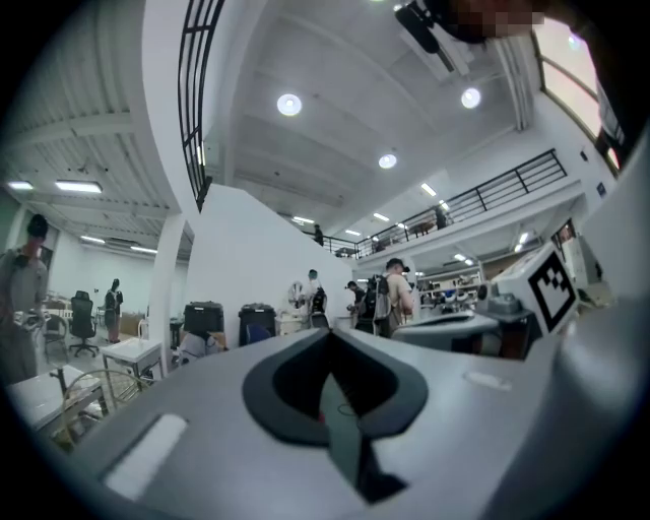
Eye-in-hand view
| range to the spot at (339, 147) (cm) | 483.0 |
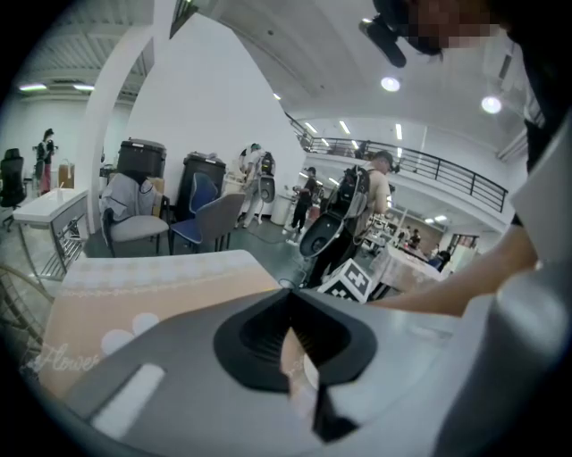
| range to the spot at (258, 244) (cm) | 209.7 |
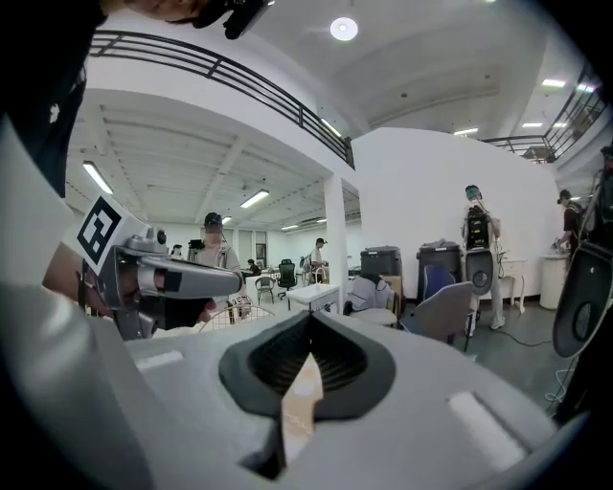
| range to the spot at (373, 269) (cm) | 193.8 |
